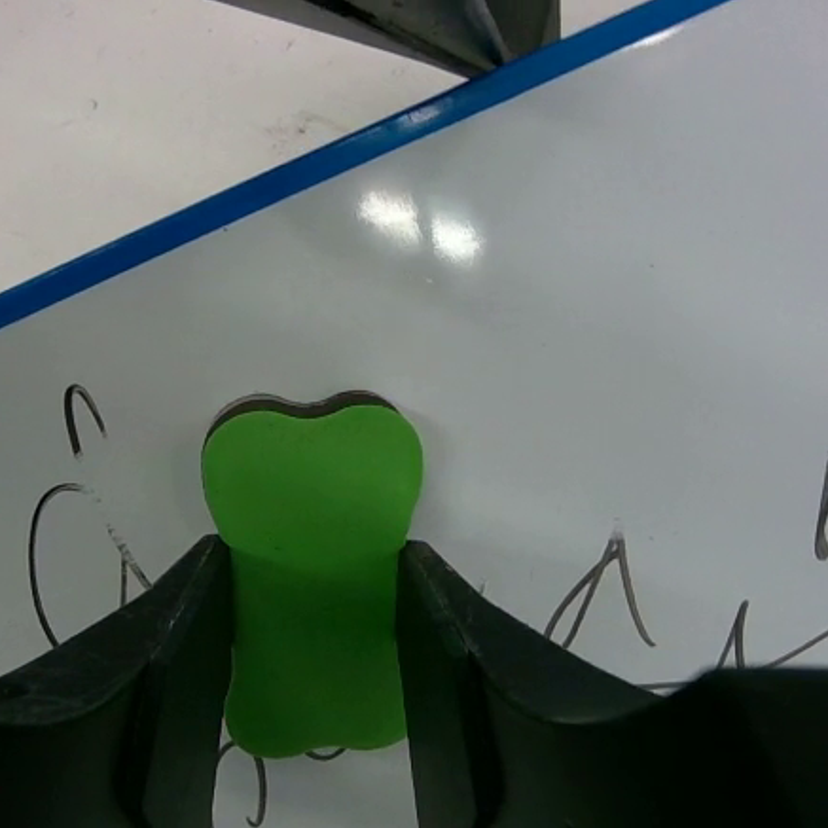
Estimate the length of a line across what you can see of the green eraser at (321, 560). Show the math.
Physical size ≈ 6.8 cm
Opposite edges: (307, 406), (339, 751)
Apparent size = √((339 − 307)² + (751 − 406)²) = 346 px
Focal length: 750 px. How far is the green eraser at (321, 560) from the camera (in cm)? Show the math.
Distance from the camera = focal length × physical size ÷ apparent size = 750 × 6.8 ÷ 346 = 14.7 cm
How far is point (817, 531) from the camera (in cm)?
16.9
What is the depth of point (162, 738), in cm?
8.2
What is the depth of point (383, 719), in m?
0.145
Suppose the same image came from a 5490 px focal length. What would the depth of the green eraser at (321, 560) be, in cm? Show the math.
Distance from the camera = focal length × physical size ÷ apparent size = 5490 × 6.8 ÷ 346 = 107.9 cm
